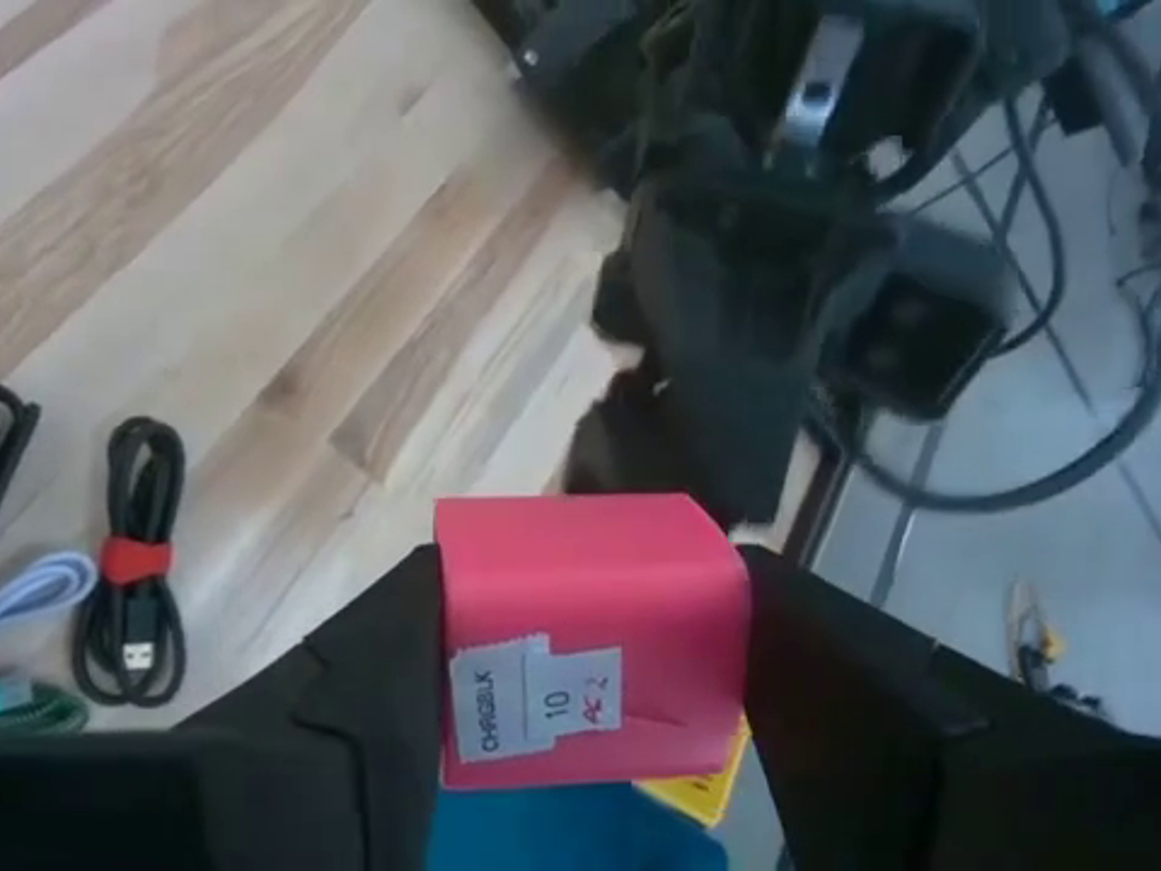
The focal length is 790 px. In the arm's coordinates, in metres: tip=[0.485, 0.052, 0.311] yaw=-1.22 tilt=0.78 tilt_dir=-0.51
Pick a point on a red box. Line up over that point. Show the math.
Red box: at (588, 615)
Spot straight below the gripper: (594, 577)
Error right in the picture ≈ -0.011 m
Error up in the picture ≈ -0.003 m
Picture right, in the arm's axes = (cos(yaw), sin(yaw)) = (cos(-1.22), sin(-1.22)) = (0.344, -0.939)
Picture up, in the arm's axes = (-sin(yaw), cos(yaw)) = (0.939, 0.344)
Move = error right × picture right + error up × picture up = -0.011 × (0.344, -0.939) + (-0.003) × (0.939, 0.344) = (-0.007, 0.009) m
Target = tip + move = (0.485, 0.052) + (-0.007, 0.009) = (0.478, 0.061) m
Length of the move = √((-0.007)² + 0.009²) = 0.011 m
Lined up before the move (within 0.02 m)? 0.011 < 0.02, so yes
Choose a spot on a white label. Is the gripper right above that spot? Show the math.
White label: at (538, 705)
Spot straight below the gripper: (594, 577)
Error right in the picture ≈ -0.013 m
Error up in the picture ≈ -0.014 m
Picture right, in the arm's axes = (cos(yaw), sin(yaw)) = (cos(-1.22), sin(-1.22)) = (0.344, -0.939)
Picture up, in the arm's axes = (-sin(yaw), cos(yaw)) = (0.939, 0.344)
Move = error right × picture right + error up × picture up = -0.013 × (0.344, -0.939) + (-0.014) × (0.939, 0.344) = (-0.018, 0.007) m
Target = tip + move = (0.485, 0.052) + (-0.018, 0.007) = (0.467, 0.059) m
Length of the move = √((-0.018)² + 0.007²) = 0.019 m
Lined up (within 0.02 m)? 0.019 < 0.02, so yes
